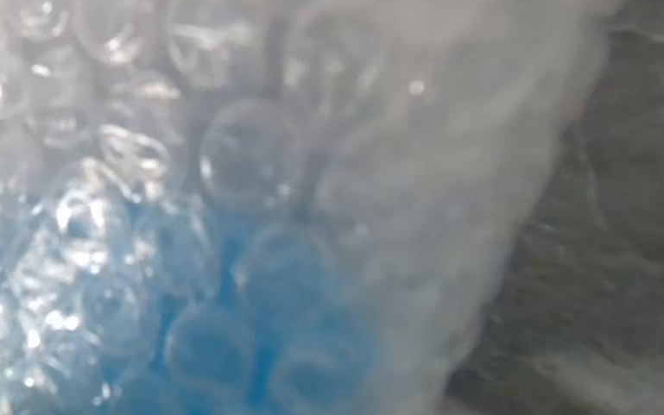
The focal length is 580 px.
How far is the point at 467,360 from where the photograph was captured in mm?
122

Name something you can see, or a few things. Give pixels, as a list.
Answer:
- bubble wrap (138,27)

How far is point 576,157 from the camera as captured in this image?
108 millimetres

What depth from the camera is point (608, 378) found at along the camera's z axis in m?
0.112

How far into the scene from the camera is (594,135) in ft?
0.349

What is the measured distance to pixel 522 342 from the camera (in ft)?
0.384

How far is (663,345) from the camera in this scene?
0.352 ft
